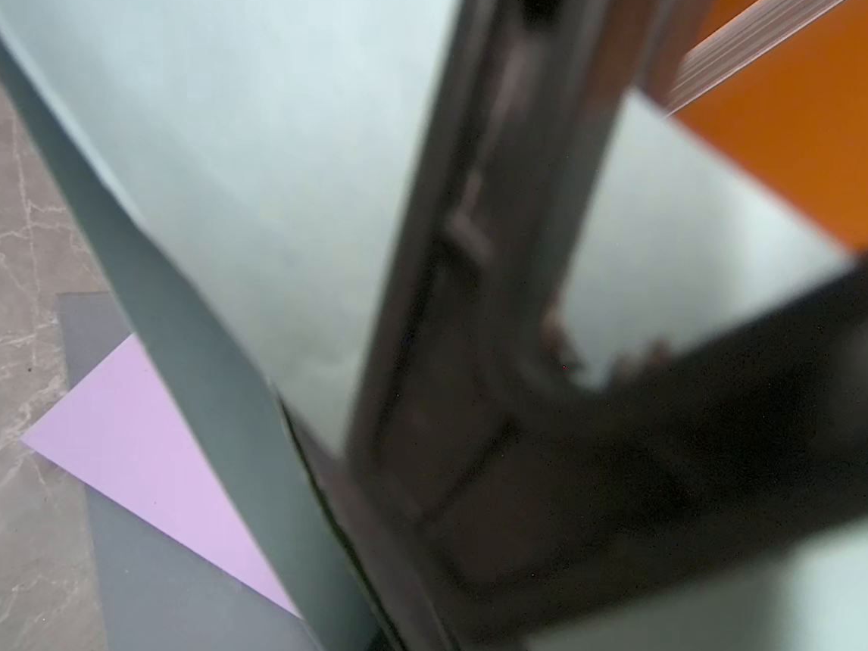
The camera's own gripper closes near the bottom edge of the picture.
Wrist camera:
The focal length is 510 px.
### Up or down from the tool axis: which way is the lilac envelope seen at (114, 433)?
Down.

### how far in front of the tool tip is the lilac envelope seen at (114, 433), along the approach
About 101 mm.

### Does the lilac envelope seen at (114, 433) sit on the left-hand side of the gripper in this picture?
Yes.

